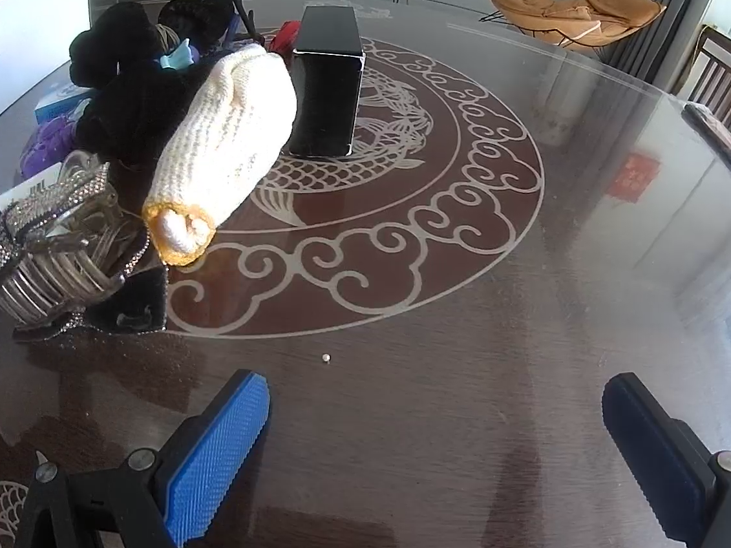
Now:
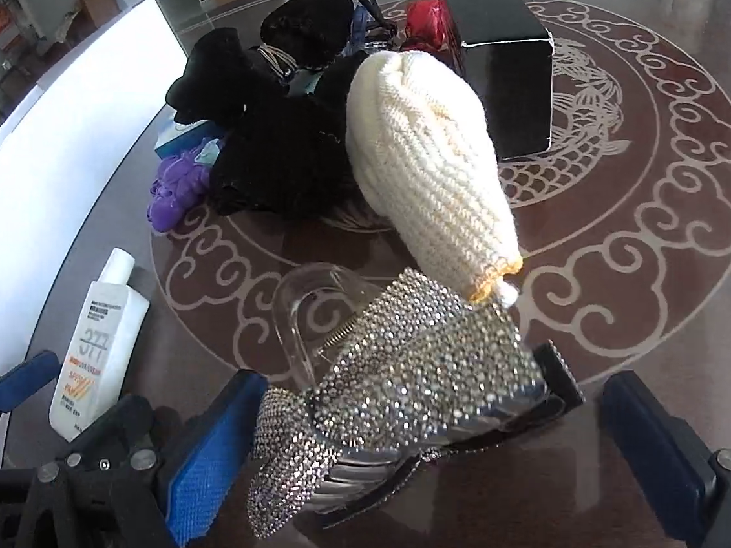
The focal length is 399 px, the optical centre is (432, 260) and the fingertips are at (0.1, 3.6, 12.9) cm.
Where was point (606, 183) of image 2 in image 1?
[390, 187]
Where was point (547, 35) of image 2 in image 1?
[360, 60]
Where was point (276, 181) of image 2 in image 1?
[127, 130]
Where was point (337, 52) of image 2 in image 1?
[212, 43]
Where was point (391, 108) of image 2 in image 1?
[210, 84]
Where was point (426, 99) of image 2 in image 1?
[235, 84]
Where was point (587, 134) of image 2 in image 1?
[387, 151]
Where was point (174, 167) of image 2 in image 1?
[50, 124]
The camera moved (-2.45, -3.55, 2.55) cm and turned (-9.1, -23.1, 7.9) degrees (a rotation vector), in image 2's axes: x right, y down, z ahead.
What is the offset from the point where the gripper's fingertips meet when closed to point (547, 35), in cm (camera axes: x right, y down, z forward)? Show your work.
Match in image 1: (360, 60)
Lens distortion: too large to triangulate
Estimated depth ≈ 11.9 cm
Right of the camera ≈ 4.0 cm
Down from the camera ≈ -7.9 cm
Offset = (right, down, depth) - fingertips = (4.0, -7.9, 11.9) - (0.1, 3.6, 12.9) = (3.9, -11.5, -1.0) cm
Between the fingers? no
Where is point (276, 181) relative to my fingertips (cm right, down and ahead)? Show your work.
Match in image 1: (127, 130)
Lens distortion: too large to triangulate
Estimated depth ≈ 13.2 cm
Right of the camera ≈ -5.5 cm
Down from the camera ≈ -2.8 cm
Offset = (right, down, depth) - fingertips = (-5.5, -2.8, 13.2) - (0.1, 3.6, 12.9) = (-5.6, -6.4, 0.3) cm
Between the fingers? no
